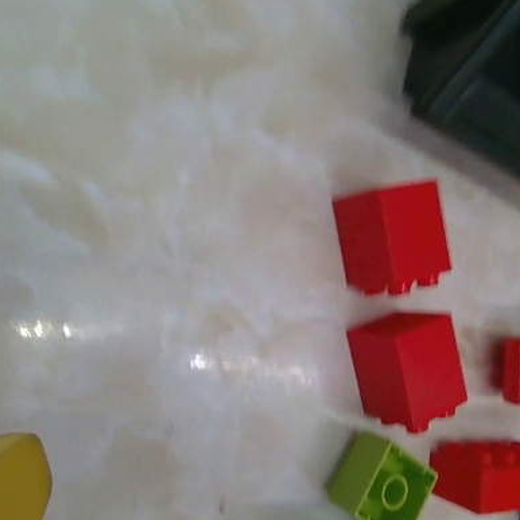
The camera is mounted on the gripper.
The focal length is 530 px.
end effector tip to the red lego at (390, 226) distance: 12 centimetres
